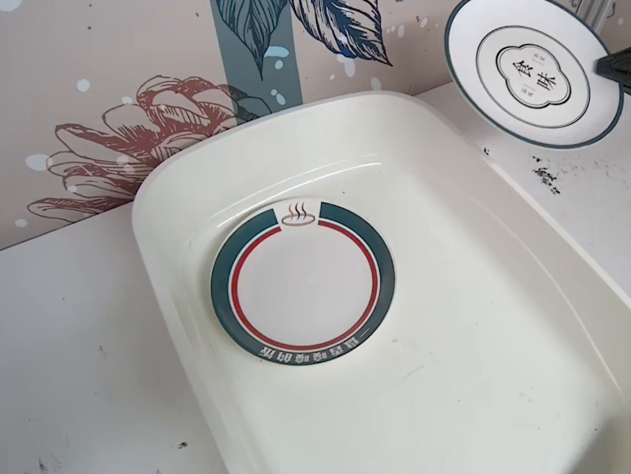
### Compared with the plastic bin seen at 459,441, is the spot at 130,233 farther from the camera? (Y/N)
Y.

### Kindly provide the distance between the spot at 347,346 and the spot at 165,102.
30.2 cm.

### Any idea how far the plastic bin seen at 459,441 is from the spot at 64,60?
45.8 cm.

### Give the 3D distance separating the spot at 130,233 and the spot at 369,36.
35.3 cm.

### How far away from the viewer does the spot at 369,36 sit?
56.7 cm.

### how far away is the spot at 475,185 from the camera in this shot
45.4 cm.

